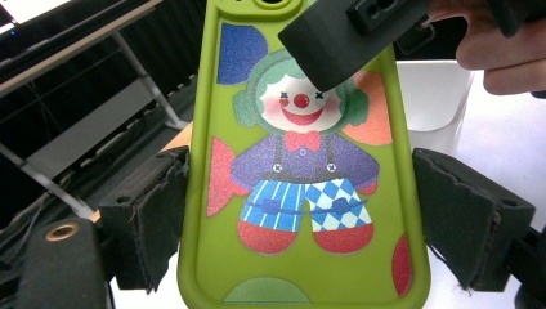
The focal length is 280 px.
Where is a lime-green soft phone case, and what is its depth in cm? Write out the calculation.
Location: (301, 234)
Edge pixels: (191, 154), (410, 154)
Apparent span = 410 - 191 = 219 px
True span ≈ 6.8 cm
Depth = focal length × true span / apparent span = 280 × 6.8 / 219 = 8.7 cm
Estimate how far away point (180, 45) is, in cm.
225.1
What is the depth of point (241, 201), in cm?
8.4
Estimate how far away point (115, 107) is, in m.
1.58
